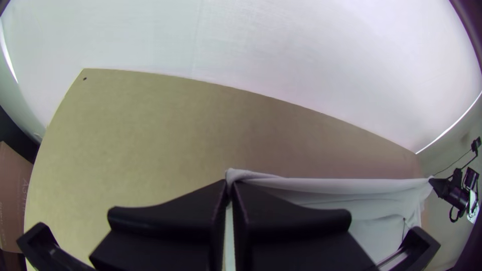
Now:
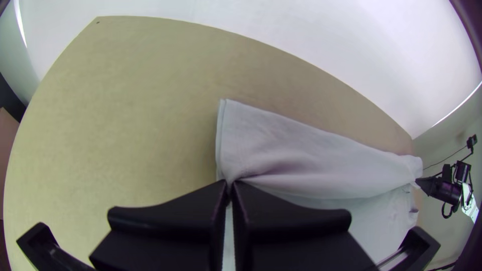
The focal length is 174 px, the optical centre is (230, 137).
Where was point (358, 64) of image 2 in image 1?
[375, 105]
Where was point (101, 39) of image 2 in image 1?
[93, 108]
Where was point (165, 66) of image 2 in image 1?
[174, 158]
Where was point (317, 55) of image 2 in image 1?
[335, 103]
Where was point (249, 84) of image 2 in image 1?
[270, 168]
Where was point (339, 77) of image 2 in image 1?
[355, 120]
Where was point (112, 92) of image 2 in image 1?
[120, 194]
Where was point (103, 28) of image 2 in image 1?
[94, 89]
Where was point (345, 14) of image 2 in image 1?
[368, 59]
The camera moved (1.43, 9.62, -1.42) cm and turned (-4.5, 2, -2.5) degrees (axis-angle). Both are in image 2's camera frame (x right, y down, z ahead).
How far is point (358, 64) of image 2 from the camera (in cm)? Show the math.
Same point in image 1: (375, 105)
Lens distortion: too large to triangulate
Depth ≈ 30.5 cm
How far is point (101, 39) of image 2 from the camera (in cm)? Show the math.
Same point in image 1: (93, 108)
Lens distortion: too large to triangulate
Depth ≈ 18.6 cm
